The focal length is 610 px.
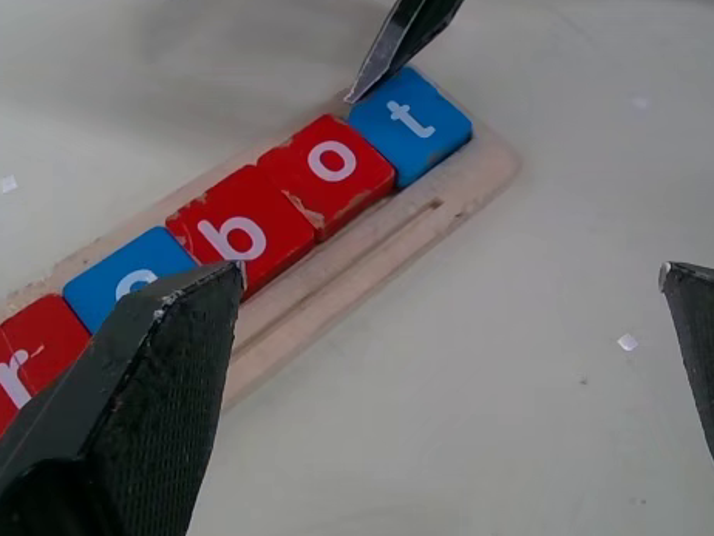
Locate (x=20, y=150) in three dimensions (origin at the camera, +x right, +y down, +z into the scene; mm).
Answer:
(-106, -37, 197)

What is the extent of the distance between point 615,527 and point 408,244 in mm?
94

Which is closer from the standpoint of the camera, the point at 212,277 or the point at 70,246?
the point at 212,277

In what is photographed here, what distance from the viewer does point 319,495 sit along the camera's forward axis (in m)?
0.151

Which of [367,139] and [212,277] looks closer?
[212,277]

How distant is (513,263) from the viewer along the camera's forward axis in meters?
0.185

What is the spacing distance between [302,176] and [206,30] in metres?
0.079

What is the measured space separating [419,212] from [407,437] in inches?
2.68

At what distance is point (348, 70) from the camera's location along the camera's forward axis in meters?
0.214

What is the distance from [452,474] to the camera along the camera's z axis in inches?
6.23

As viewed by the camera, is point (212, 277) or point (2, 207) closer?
point (212, 277)

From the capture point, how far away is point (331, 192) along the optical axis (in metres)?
0.183

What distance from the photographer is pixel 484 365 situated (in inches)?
6.74

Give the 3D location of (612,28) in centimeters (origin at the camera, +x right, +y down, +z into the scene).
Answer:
(10.0, -9.4, 22.8)

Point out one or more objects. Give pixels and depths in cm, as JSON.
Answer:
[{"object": "wooden tray", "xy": [368, 252], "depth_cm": 18.1}]

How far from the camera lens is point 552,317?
179 millimetres

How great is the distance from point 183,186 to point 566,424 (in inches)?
5.28

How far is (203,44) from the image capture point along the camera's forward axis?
0.218 metres
